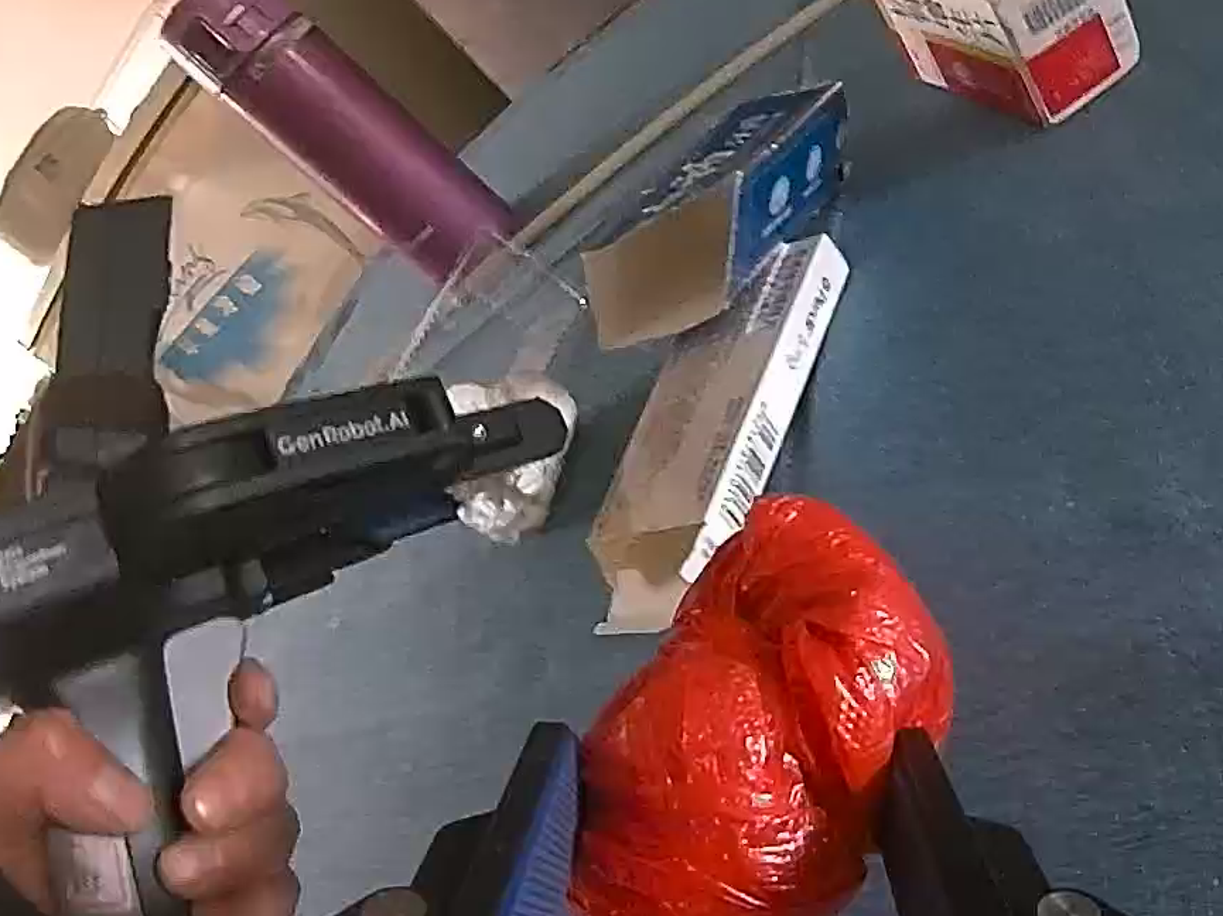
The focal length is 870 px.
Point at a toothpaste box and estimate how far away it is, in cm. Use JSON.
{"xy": [707, 441], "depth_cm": 21.1}
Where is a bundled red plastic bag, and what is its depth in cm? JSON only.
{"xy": [731, 766], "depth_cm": 10.6}
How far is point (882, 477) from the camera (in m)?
0.20
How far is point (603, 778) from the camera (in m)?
0.11
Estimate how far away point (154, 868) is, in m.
0.14
